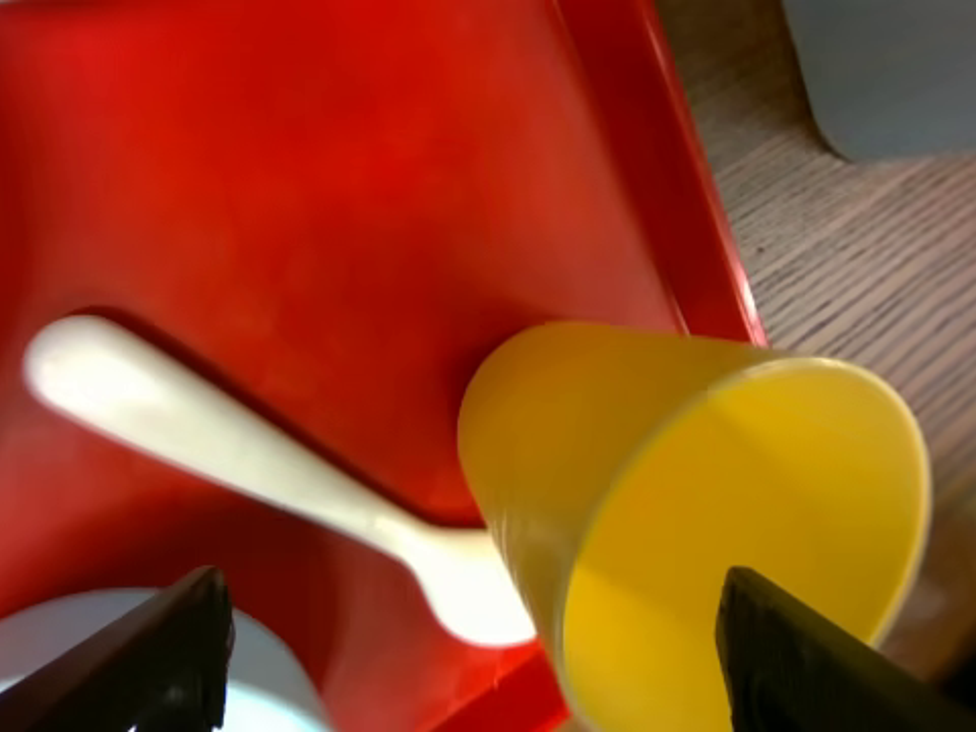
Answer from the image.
how far forward along the gripper's pointing direction is the white spoon at <102, 377> relative to the finger tips
Measure in centimeters. Digits only.
5.1

Report the horizontal and vertical correction that brings the gripper in line with the white spoon at <102, 377>. Measure in centimeters. Digits only. Positive means right and down.
(-7.8, -1.0)

